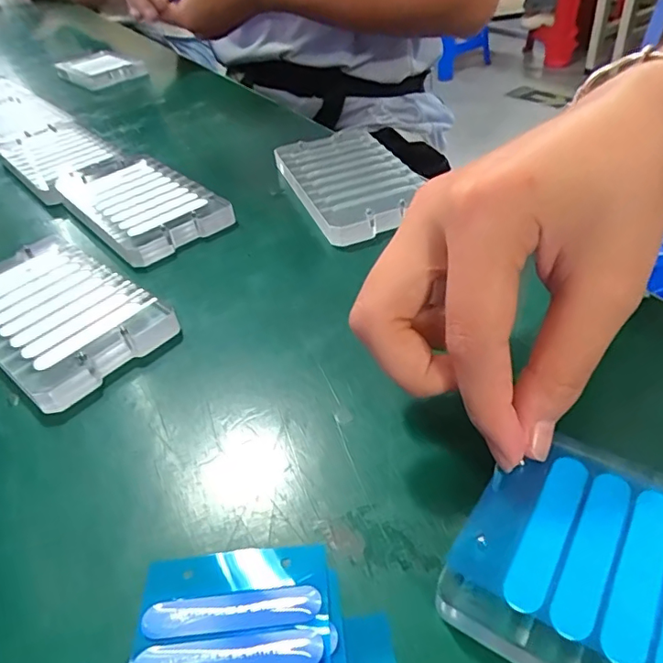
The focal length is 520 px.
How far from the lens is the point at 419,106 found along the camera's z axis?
0.693m

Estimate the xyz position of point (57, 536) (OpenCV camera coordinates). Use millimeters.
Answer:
(-92, 69, 177)

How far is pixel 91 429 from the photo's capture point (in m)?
0.210

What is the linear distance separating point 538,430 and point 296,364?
10.4cm

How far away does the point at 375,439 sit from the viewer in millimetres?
193

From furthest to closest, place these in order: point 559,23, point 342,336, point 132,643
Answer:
point 559,23
point 342,336
point 132,643

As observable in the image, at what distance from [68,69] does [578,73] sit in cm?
208.3

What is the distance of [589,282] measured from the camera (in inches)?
6.02

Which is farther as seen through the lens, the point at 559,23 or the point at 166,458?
the point at 559,23

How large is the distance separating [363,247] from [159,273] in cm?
11.2

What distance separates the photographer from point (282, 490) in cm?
18.1

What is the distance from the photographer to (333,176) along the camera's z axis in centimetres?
33.0

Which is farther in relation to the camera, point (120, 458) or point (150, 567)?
point (120, 458)

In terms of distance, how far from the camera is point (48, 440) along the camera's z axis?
208 millimetres

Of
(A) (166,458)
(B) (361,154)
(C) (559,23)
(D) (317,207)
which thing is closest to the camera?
(A) (166,458)

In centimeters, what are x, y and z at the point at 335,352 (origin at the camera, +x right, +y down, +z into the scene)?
(0.2, 0.9, 22.9)

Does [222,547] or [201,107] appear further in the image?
[201,107]

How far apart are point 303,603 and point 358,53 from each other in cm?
62.7

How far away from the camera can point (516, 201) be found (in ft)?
0.467

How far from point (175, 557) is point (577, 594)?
0.118 meters

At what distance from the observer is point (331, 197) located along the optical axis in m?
0.310

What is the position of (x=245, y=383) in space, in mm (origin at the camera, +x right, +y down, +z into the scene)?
(-36, 22, 223)

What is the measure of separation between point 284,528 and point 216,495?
29 millimetres
